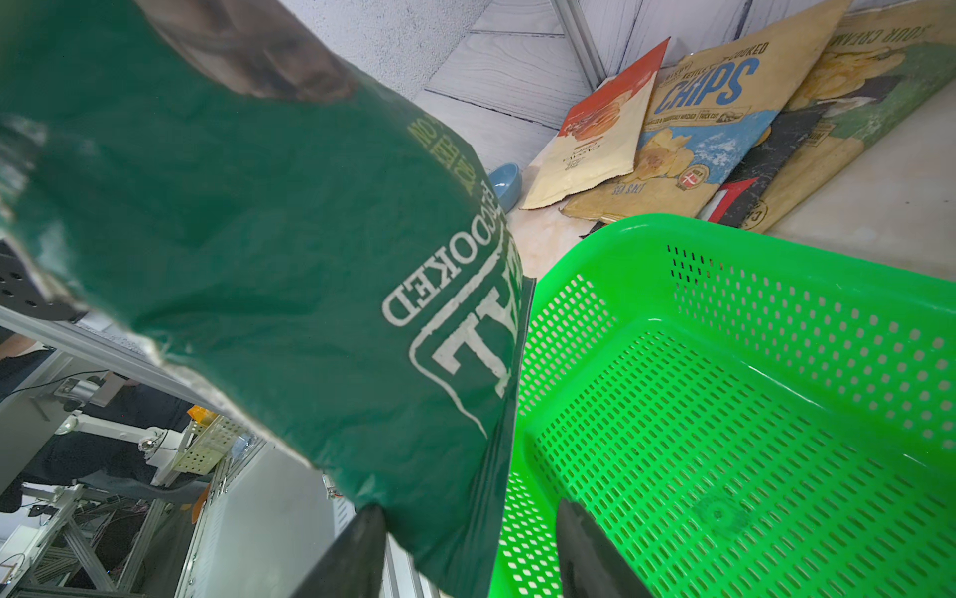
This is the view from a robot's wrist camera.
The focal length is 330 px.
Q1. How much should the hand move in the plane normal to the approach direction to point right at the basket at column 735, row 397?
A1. Right 19.7 cm and down 7.4 cm.

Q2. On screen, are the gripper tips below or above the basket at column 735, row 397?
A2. Below.

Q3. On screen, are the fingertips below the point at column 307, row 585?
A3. No.

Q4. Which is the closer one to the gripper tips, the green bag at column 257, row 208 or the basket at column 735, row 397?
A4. The green bag.

